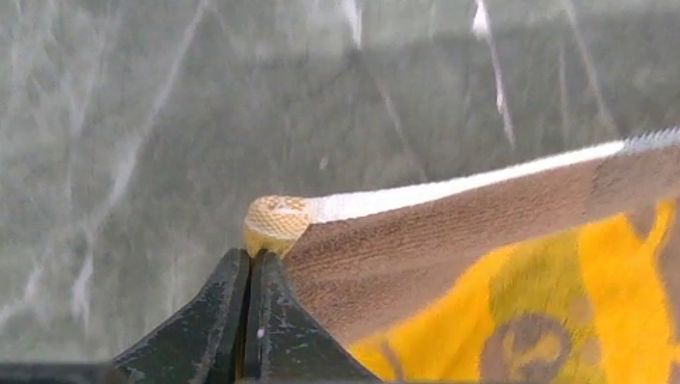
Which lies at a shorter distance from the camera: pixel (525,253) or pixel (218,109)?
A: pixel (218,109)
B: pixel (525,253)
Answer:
A
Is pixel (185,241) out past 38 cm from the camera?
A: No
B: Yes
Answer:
A
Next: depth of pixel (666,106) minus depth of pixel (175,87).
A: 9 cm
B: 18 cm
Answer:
A
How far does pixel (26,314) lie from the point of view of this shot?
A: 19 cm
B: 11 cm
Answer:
A
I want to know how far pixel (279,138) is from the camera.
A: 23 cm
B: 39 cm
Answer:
A
